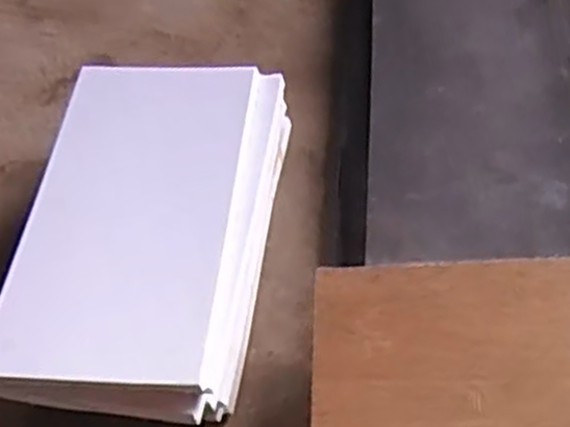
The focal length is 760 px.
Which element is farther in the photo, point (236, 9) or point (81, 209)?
point (236, 9)

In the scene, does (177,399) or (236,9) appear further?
(236,9)

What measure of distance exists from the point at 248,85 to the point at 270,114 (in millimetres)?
29

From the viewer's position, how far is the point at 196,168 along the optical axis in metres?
0.60

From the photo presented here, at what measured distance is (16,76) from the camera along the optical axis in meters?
0.81

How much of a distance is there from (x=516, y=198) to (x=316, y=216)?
0.571 feet

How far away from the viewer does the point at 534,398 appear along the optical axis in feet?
1.63

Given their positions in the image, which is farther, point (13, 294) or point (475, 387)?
point (13, 294)

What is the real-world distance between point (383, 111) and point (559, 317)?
249 mm

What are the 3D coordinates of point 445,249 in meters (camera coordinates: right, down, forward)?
(0.121, 0.027, 0.568)

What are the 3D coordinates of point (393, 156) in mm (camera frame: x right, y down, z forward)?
(93, -49, 644)

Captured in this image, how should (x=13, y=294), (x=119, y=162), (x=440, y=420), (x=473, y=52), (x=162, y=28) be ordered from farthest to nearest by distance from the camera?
(x=162, y=28) → (x=473, y=52) → (x=119, y=162) → (x=13, y=294) → (x=440, y=420)

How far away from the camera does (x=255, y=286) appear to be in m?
0.62

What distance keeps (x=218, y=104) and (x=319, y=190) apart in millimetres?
122

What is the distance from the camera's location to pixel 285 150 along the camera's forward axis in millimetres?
701

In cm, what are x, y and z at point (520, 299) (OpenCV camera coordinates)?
(16.9, 6.2, 53.6)

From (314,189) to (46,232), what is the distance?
23.1 cm

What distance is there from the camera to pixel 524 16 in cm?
72.0

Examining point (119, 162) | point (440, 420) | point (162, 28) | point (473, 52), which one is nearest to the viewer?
point (440, 420)

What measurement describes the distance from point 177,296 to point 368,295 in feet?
0.45

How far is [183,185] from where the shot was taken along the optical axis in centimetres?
59.9

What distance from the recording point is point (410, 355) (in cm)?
52.7

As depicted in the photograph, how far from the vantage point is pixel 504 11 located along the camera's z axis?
0.72 metres
